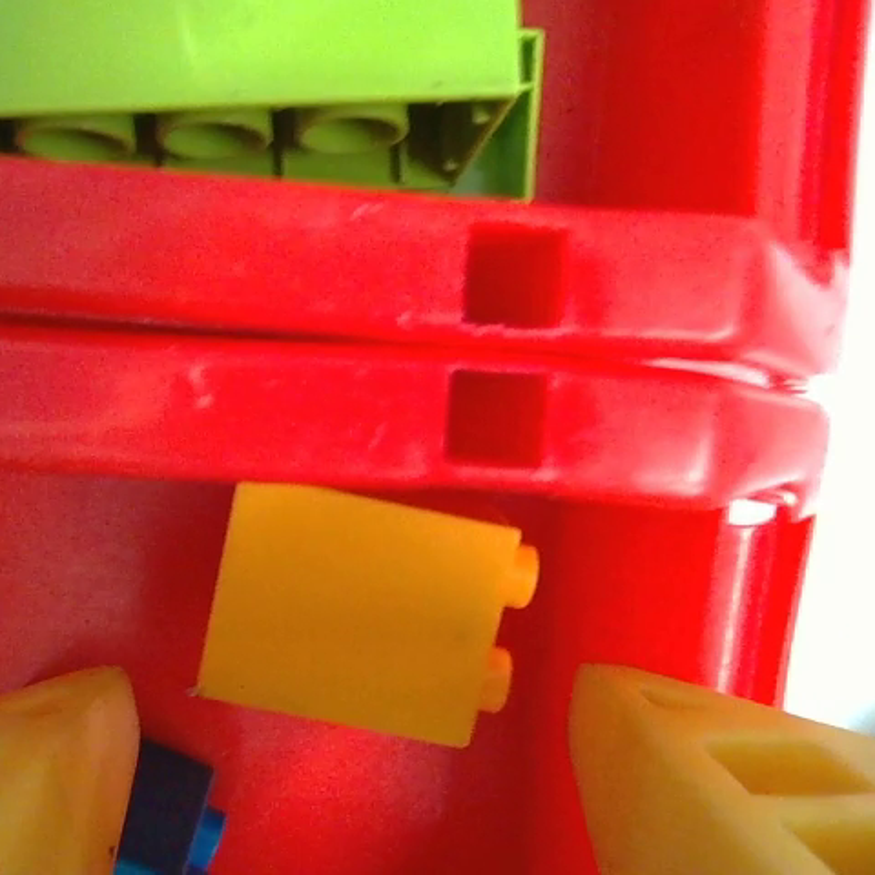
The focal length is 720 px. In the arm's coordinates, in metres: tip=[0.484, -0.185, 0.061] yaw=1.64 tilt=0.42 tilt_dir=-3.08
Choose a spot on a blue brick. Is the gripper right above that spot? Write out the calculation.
Blue brick: pixel (172, 817)
Going straight down, the gripper lands at: (351, 703)
Error right in the image ≈ -0.030 m
Error up in the image ≈ -0.029 m
Image right, in the arm's axes = (cos(yaw), sin(yaw)) = (cos(1.64), sin(1.64)) = (-0.069, 0.998)
Image up, in the arm's axes = (-sin(yaw), cos(yaw)) = (-0.998, -0.069)
Move = error right × image right + error up × image up = -0.030 × (-0.069, 0.998) + (-0.029) × (-0.998, -0.069) = (0.031, -0.028) m
New position = tip + move = (0.484, -0.185) + (0.031, -0.028) = (0.515, -0.213) m
Distance to move = √(0.031² + (-0.028)²) = 0.042 m
Lined up (within 0.02 m)? 0.042 ≥ 0.02, so no
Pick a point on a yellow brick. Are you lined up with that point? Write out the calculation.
Yellow brick: pixel (367, 611)
Going straight down, the gripper lands at: (351, 703)
Error right in the image ≈ 0.002 m
Error up in the image ≈ 0.014 m
Image right, in the arm's axes = (cos(yaw), sin(yaw)) = (cos(1.64), sin(1.64)) = (-0.069, 0.998)
Image up, in the arm's axes = (-sin(yaw), cos(yaw)) = (-0.998, -0.069)
Move = error right × image right + error up × image up = 0.002 × (-0.069, 0.998) + 0.014 × (-0.998, -0.069) = (-0.014, 0.001) m
New position = tip + move = (0.484, -0.185) + (-0.014, 0.001) = (0.470, -0.184) m
Distance to move = √((-0.014)² + 0.001²) = 0.014 m
Lined up (within 0.02 m)? 0.014 < 0.02, so yes
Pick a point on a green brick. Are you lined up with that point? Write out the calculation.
Green brick: pixel (195, 75)
Going straight down, the gripper lands at: (351, 703)
Error right in the image ≈ -0.014 m
Error up in the image ≈ 0.069 m
Image right, in the arm's axes = (cos(yaw), sin(yaw)) = (cos(1.64), sin(1.64)) = (-0.069, 0.998)
Image up, in the arm's axes = (-sin(yaw), cos(yaw)) = (-0.998, -0.069)
Move = error right × image right + error up × image up = -0.014 × (-0.069, 0.998) + 0.069 × (-0.998, -0.069) = (-0.068, -0.019) m
New position = tip + move = (0.484, -0.185) + (-0.068, -0.019) = (0.416, -0.204) m
Distance to move = √((-0.068)² + (-0.019)²) = 0.071 m
Lined up (within 0.02 m)? 0.071 ≥ 0.02, so no
